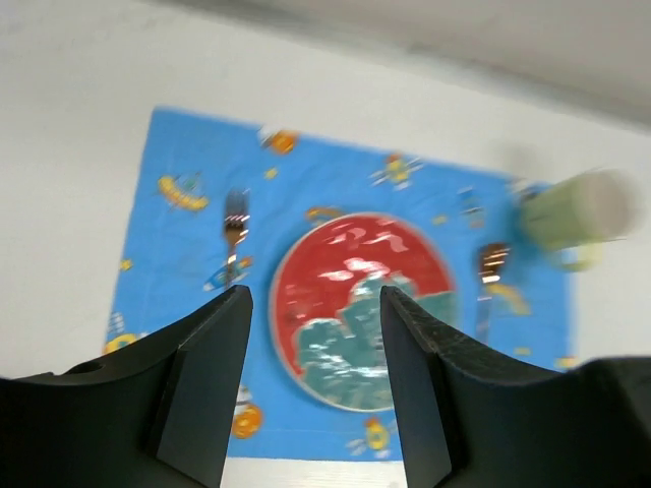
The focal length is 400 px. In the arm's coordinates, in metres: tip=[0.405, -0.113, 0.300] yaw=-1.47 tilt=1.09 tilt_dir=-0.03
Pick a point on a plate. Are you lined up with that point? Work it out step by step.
Plate: pixel (331, 277)
Going straight down, the gripper lands at: (260, 312)
Offset right in the picture ≈ 0.075 m
Offset up in the picture ≈ 0.039 m
Picture right, in the arm's axes = (cos(yaw), sin(yaw)) = (cos(-1.47), sin(-1.47)) = (0.101, -0.995)
Picture up, in the arm's axes = (-sin(yaw), cos(yaw)) = (0.995, 0.101)
Move = offset right × picture right + offset up × picture up = 0.075 × (0.101, -0.995) + 0.039 × (0.995, 0.101) = (0.046, -0.071) m
Goal = tip + move = (0.405, -0.113) + (0.046, -0.071) = (0.451, -0.184) m
Distance to move = √(0.046² + (-0.071)²) = 0.085 m
Lined up (within 0.02 m)? 0.085 ≥ 0.02, so no
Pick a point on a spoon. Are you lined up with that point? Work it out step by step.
Spoon: pixel (493, 254)
Going straight down, the gripper lands at: (260, 312)
Offset right in the picture ≈ 0.292 m
Offset up in the picture ≈ 0.071 m
Picture right, in the arm's axes = (cos(yaw), sin(yaw)) = (cos(-1.47), sin(-1.47)) = (0.101, -0.995)
Picture up, in the arm's axes = (-sin(yaw), cos(yaw)) = (0.995, 0.101)
Move = offset right × picture right + offset up × picture up = 0.292 × (0.101, -0.995) + 0.071 × (0.995, 0.101) = (0.100, -0.283) m
Goal = tip + move = (0.405, -0.113) + (0.100, -0.283) = (0.505, -0.396) m
Distance to move = √(0.100² + (-0.283)²) = 0.300 m
Lined up (within 0.02 m)? 0.300 ≥ 0.02, so no
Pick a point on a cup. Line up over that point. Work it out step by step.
Cup: pixel (586, 210)
Going straight down, the gripper lands at: (260, 312)
Offset right in the picture ≈ 0.336 m
Offset up in the picture ≈ 0.103 m
Picture right, in the arm's axes = (cos(yaw), sin(yaw)) = (cos(-1.47), sin(-1.47)) = (0.101, -0.995)
Picture up, in the arm's axes = (-sin(yaw), cos(yaw)) = (0.995, 0.101)
Move = offset right × picture right + offset up × picture up = 0.336 × (0.101, -0.995) + 0.103 × (0.995, 0.101) = (0.136, -0.324) m
Goal = tip + move = (0.405, -0.113) + (0.136, -0.324) = (0.541, -0.437) m
Distance to move = √(0.136² + (-0.324)²) = 0.351 m
Lined up to begin with (within 0.02 m)? 0.351 ≥ 0.02, so no
